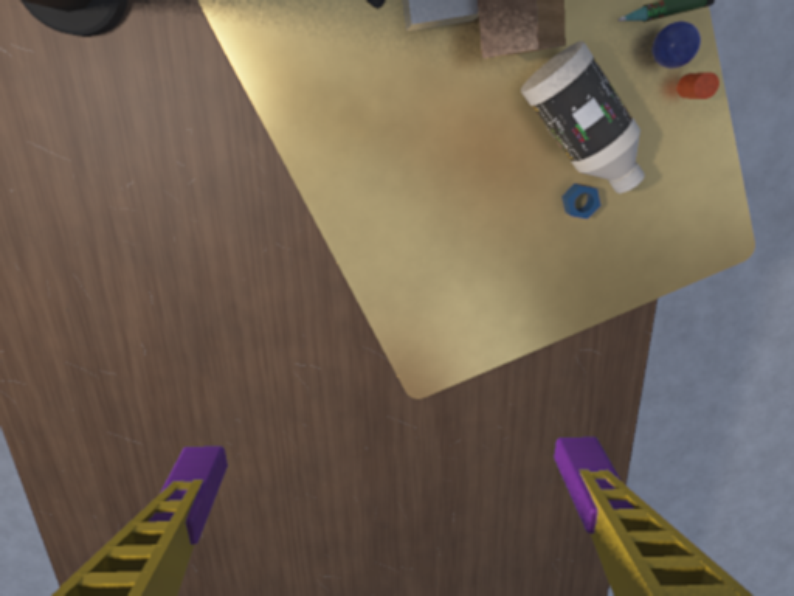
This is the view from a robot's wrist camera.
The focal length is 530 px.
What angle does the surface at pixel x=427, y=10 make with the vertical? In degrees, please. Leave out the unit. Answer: 90
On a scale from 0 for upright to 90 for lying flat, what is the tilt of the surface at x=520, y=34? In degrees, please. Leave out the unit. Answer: 57
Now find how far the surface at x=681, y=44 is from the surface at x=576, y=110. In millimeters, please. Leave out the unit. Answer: 115
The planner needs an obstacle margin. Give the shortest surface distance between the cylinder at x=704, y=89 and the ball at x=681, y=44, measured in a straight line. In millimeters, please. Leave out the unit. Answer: 15
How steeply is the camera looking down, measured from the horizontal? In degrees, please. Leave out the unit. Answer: 68
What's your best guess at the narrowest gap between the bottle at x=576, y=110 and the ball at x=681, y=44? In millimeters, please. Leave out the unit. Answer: 51
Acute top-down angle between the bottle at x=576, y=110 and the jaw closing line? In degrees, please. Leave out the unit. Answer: 50
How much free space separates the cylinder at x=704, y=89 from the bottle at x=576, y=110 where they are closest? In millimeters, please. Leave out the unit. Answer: 61
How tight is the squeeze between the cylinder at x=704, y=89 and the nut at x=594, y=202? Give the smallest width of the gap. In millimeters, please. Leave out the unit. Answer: 117
